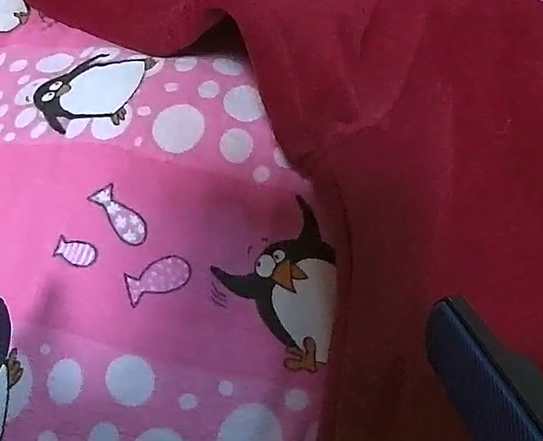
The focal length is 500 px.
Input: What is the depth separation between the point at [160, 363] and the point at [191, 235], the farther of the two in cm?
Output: Roughly 2.5 cm
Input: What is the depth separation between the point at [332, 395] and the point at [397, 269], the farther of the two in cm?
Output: Roughly 2.1 cm
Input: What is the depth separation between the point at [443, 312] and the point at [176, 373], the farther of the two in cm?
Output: Roughly 2.5 cm
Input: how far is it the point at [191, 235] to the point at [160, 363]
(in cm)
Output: Roughly 4.3 cm
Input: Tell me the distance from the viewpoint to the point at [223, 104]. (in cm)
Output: Roughly 19.3 cm
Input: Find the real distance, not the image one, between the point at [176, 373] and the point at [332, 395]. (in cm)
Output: Roughly 4.4 cm
